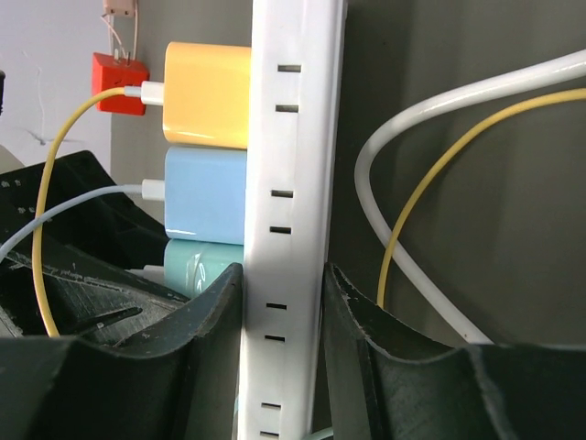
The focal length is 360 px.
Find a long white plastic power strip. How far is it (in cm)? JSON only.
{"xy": [298, 34], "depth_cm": 11.6}
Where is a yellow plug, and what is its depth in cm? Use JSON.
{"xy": [206, 75], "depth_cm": 14.8}
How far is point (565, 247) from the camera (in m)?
0.114
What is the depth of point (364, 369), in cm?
6.3
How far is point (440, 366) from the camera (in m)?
0.040
